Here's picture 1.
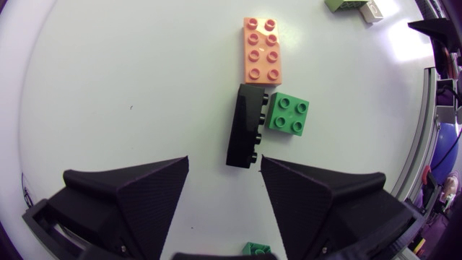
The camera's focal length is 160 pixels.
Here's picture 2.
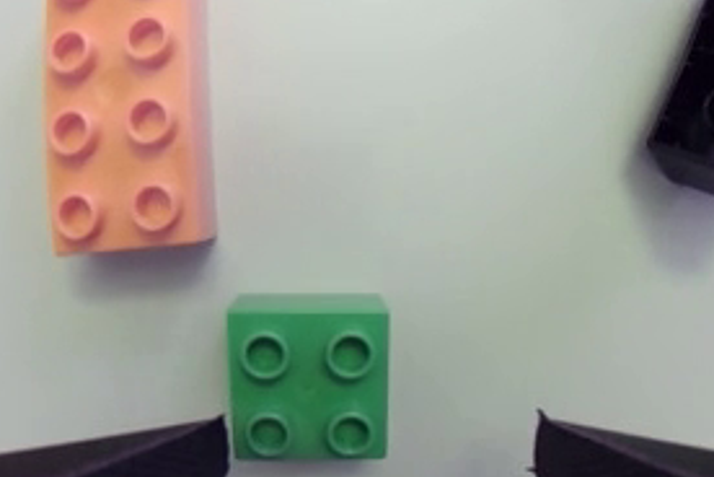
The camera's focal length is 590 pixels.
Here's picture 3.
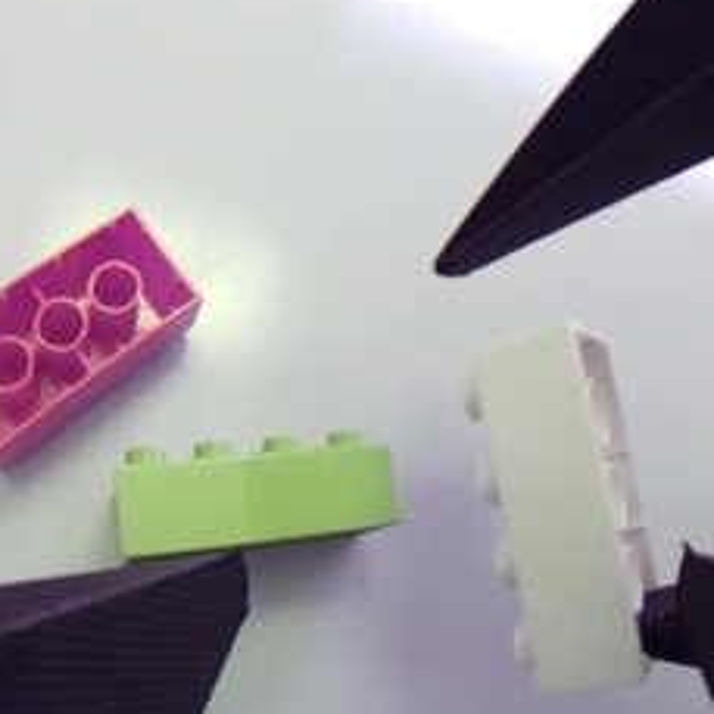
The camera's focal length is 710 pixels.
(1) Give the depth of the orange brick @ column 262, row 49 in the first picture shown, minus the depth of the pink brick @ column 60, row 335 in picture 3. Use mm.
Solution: -20 millimeters
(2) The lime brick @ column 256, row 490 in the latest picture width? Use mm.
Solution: 21 millimeters
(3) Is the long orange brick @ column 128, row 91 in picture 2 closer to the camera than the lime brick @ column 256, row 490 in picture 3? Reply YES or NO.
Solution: YES
